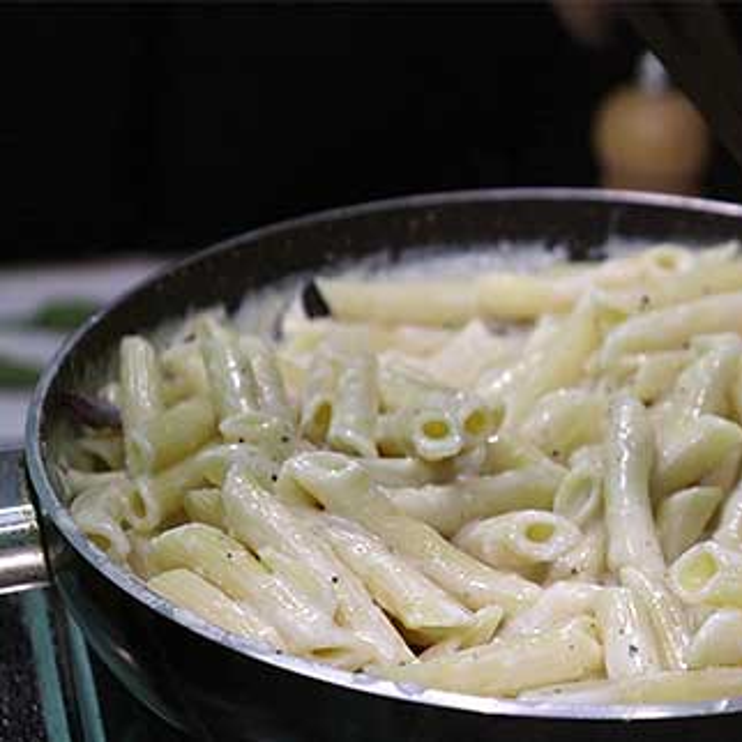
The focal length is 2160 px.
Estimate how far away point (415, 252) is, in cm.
56.6
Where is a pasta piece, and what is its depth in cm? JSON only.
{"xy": [404, 533], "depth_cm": 45.0}
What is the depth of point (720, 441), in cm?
47.8
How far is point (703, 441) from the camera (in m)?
0.478
